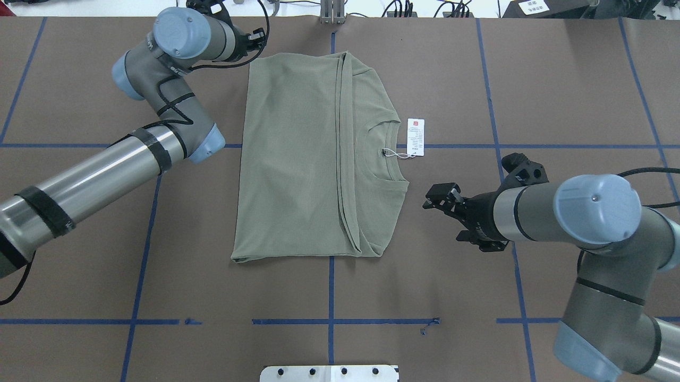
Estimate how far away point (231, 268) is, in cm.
79.4
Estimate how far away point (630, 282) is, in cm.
43.6
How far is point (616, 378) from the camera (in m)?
0.44
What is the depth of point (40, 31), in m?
1.02
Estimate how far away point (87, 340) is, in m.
0.74
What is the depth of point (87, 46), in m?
0.99
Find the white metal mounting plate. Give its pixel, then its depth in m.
(360, 373), 0.708 m
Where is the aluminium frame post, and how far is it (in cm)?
(332, 11), 99.1 cm
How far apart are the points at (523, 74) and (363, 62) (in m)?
0.42
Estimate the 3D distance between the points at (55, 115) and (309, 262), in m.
0.74
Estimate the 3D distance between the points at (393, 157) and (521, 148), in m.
0.31
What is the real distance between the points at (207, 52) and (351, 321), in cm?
57.7
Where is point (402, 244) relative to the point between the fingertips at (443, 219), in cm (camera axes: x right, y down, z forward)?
-5.5, 6.5, 12.3
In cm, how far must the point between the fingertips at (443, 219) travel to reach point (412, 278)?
16.6
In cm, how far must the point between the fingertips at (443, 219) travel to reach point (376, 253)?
17.2
